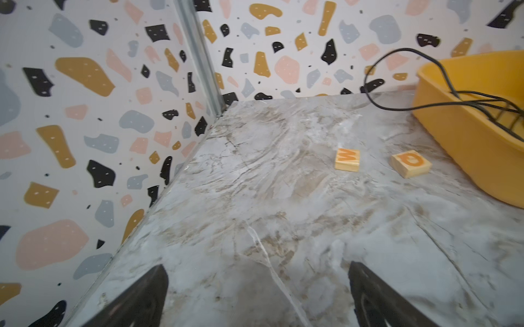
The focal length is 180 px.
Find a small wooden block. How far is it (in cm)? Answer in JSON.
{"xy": [408, 162], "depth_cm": 22.6}
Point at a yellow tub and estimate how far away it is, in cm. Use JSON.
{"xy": [475, 134], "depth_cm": 19.2}
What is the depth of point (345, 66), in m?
0.396
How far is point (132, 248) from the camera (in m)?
0.233
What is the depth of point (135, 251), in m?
0.230
